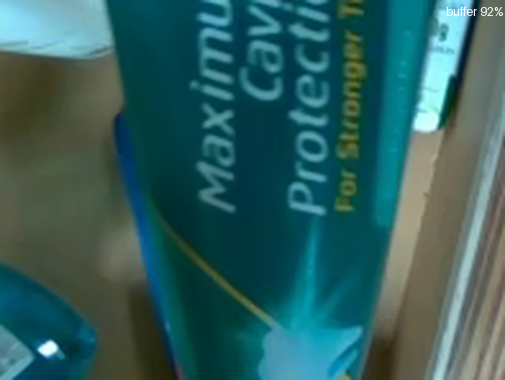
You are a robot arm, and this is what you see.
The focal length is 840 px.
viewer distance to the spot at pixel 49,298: 0.287 metres
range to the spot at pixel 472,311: 0.276 metres
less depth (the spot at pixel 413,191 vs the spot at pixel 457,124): the spot at pixel 457,124
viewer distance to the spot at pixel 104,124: 0.282 metres
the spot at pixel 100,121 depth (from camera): 0.282 metres
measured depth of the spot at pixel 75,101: 0.282 metres
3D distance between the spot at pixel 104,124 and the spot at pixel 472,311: 0.138 metres
